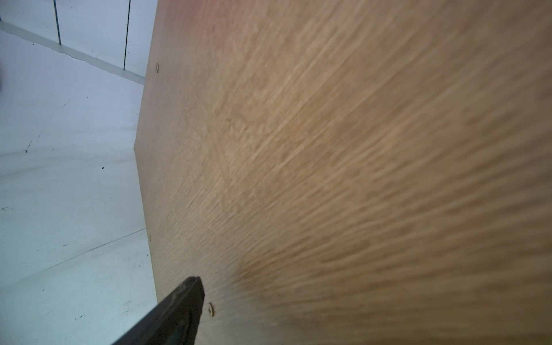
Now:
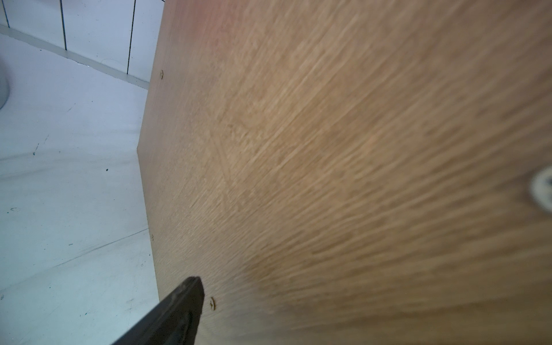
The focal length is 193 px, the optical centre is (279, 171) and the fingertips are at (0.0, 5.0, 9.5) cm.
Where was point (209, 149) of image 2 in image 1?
[206, 146]
